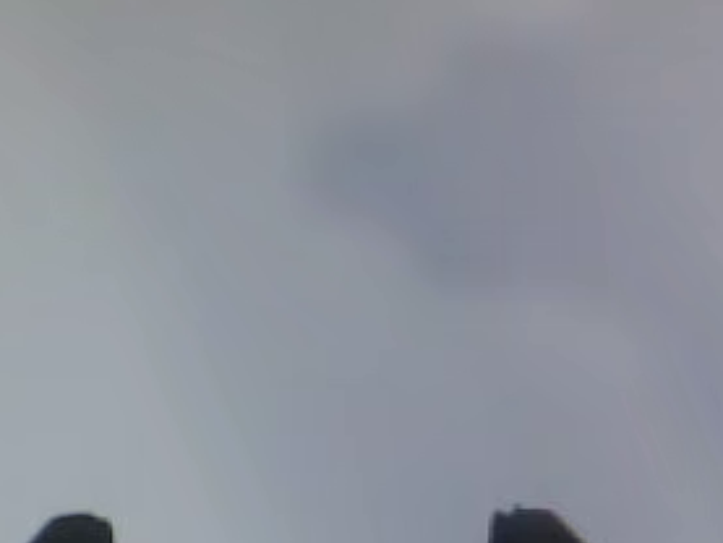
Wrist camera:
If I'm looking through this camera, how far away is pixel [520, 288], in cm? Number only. 35.7
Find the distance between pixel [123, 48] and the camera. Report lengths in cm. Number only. 37.2
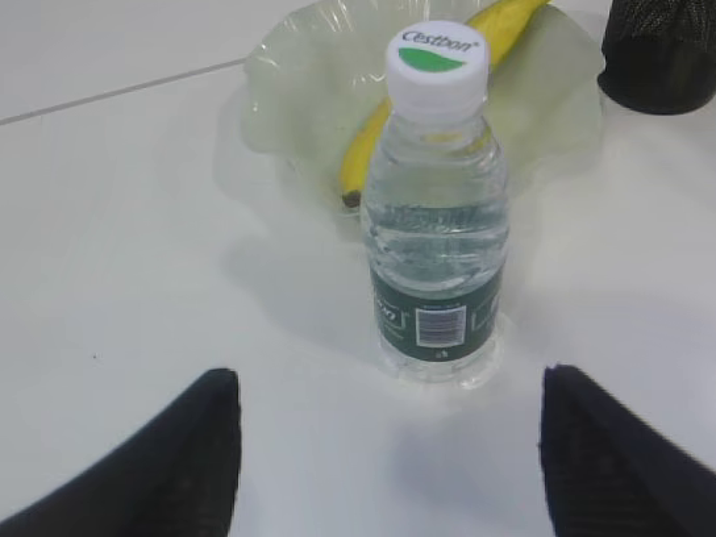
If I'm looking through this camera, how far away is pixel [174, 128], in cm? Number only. 45.2
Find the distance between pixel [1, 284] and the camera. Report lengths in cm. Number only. 38.4
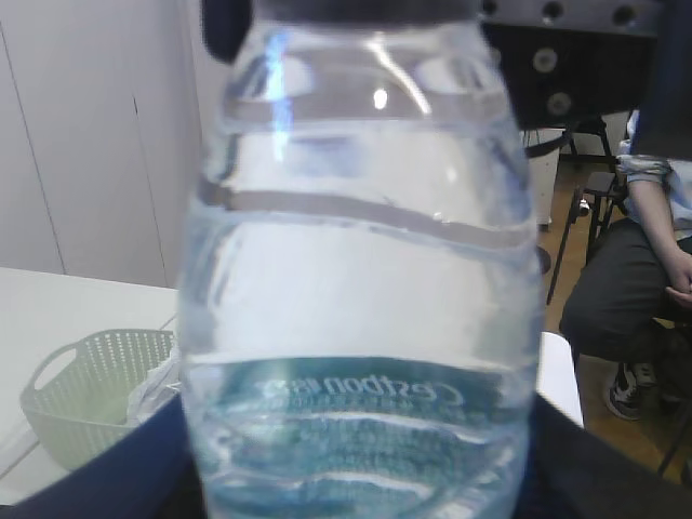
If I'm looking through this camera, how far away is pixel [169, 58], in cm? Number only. 160.9
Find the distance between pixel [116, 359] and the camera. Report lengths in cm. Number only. 66.4
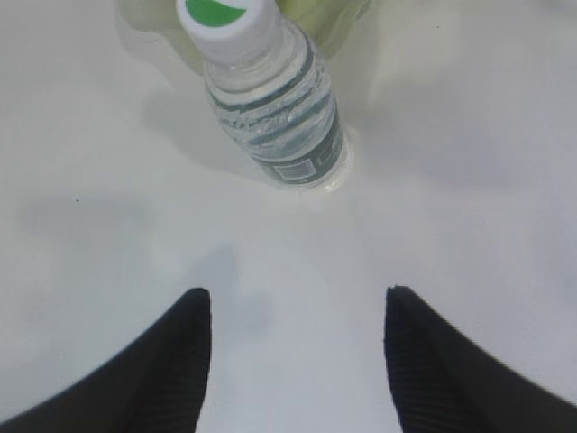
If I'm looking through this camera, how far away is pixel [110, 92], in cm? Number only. 35.9
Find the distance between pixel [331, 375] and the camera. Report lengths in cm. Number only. 28.4
